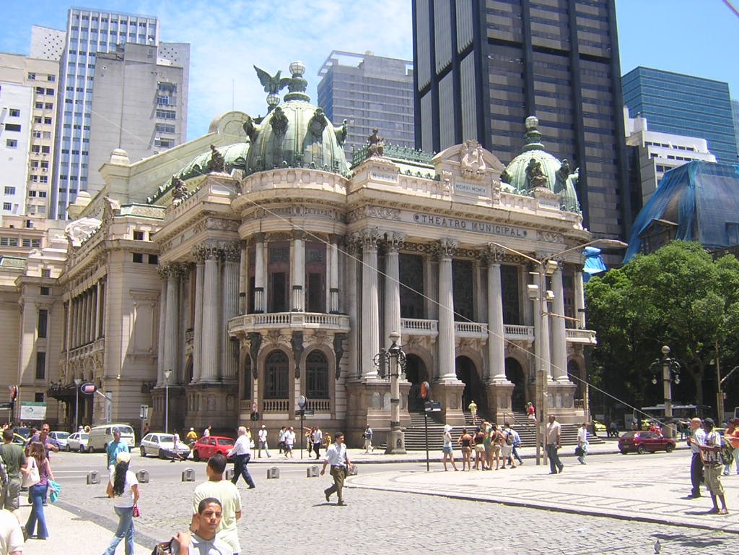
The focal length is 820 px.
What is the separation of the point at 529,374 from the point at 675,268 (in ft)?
57.1

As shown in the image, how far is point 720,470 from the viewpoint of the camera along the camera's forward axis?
1645 centimetres

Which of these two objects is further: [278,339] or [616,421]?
[616,421]

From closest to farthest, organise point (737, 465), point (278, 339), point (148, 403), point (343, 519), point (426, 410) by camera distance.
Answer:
point (343, 519) → point (737, 465) → point (426, 410) → point (278, 339) → point (148, 403)

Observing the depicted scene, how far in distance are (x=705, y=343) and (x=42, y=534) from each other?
60.1 m

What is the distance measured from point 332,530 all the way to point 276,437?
32.1 metres

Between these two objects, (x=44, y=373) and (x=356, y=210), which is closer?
(x=356, y=210)

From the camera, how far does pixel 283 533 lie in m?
15.6

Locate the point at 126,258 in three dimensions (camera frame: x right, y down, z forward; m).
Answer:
(-18.68, -1.47, 62.84)

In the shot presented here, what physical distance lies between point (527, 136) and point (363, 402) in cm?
3078

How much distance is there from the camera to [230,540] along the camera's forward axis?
9078 mm

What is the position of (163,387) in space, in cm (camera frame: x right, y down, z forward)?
(-1443, 771, 5722)

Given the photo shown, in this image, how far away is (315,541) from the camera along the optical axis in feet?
47.7

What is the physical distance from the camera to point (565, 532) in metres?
14.7

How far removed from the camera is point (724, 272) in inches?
2507

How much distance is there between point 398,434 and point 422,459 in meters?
3.11

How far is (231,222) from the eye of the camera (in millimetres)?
53219

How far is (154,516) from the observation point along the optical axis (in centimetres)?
1831

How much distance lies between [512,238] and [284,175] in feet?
54.1

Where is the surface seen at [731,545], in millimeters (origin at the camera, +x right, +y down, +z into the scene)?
(5765, 4259, 13016)

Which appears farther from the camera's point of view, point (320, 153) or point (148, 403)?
point (148, 403)

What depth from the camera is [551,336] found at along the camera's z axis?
188 feet

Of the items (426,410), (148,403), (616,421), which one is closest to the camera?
(426,410)
